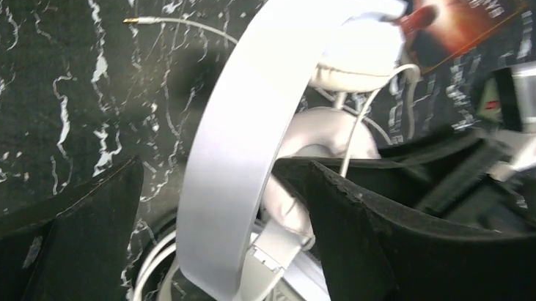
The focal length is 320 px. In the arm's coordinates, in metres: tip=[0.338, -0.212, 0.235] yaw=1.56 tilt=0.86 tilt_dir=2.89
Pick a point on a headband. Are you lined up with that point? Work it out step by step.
Headband: at (243, 118)
Where the gripper would land if it went straight down: (220, 165)
Gap right in the picture ≈ 0.000 m
Gap up in the picture ≈ 0.023 m
Picture right, in the arm's axes = (cos(yaw), sin(yaw)) = (cos(1.56), sin(1.56)) = (0.011, 1.000)
Picture up, in the arm's axes = (-sin(yaw), cos(yaw)) = (-1.000, 0.011)
Move = gap right · picture right + gap up · picture up = 0.000 · (0.011, 1.000) + 0.023 · (-1.000, 0.011) = (-0.023, 0.000) m
Goal = tip + move = (0.338, -0.212) + (-0.023, 0.000) = (0.315, -0.212) m
Distance to move = √((-0.023)² + 0.000²) = 0.023 m
Lined up (within 0.02 m)? 0.023 ≥ 0.02, so no
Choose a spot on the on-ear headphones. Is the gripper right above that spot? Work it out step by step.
On-ear headphones: at (361, 59)
Where the gripper would land if it went straight down: (220, 165)
Gap right in the picture ≈ 0.059 m
Gap up in the picture ≈ 0.050 m
Picture right, in the arm's axes = (cos(yaw), sin(yaw)) = (cos(1.56), sin(1.56)) = (0.011, 1.000)
Picture up, in the arm's axes = (-sin(yaw), cos(yaw)) = (-1.000, 0.011)
Move = gap right · picture right + gap up · picture up = 0.059 · (0.011, 1.000) + 0.050 · (-1.000, 0.011) = (-0.049, 0.060) m
Goal = tip + move = (0.338, -0.212) + (-0.049, 0.060) = (0.289, -0.152) m
Distance to move = √((-0.049)² + 0.060²) = 0.077 m
Lined up (within 0.02 m)? 0.077 ≥ 0.02, so no
